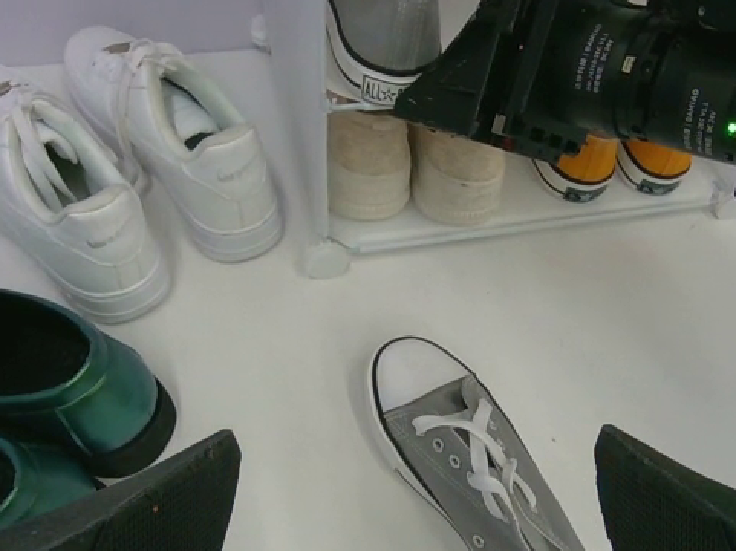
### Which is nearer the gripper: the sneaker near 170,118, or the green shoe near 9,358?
the green shoe

